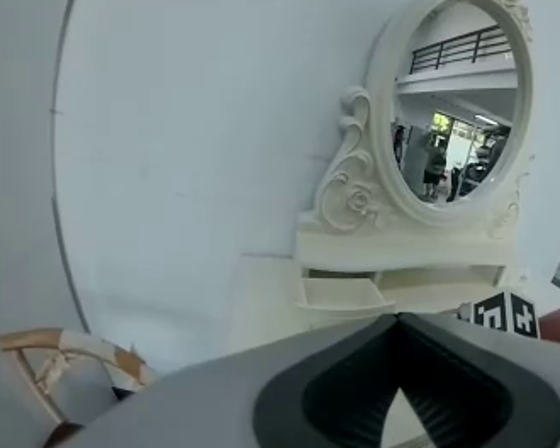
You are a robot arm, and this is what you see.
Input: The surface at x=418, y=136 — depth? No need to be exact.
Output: 61cm
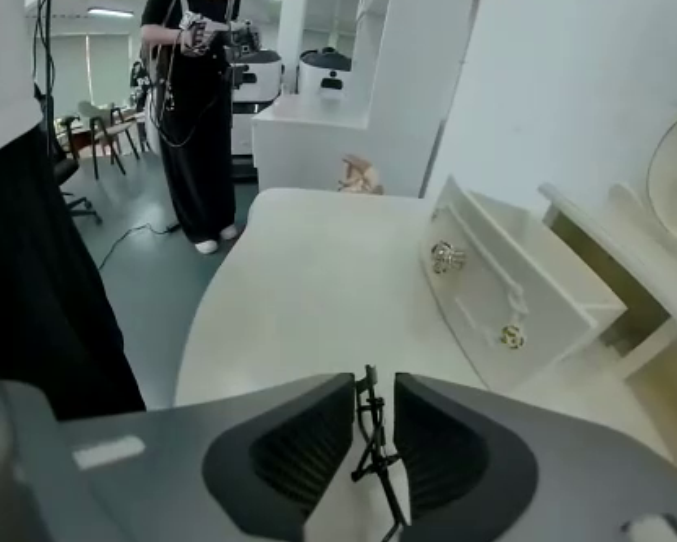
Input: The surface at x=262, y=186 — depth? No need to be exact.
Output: 88cm
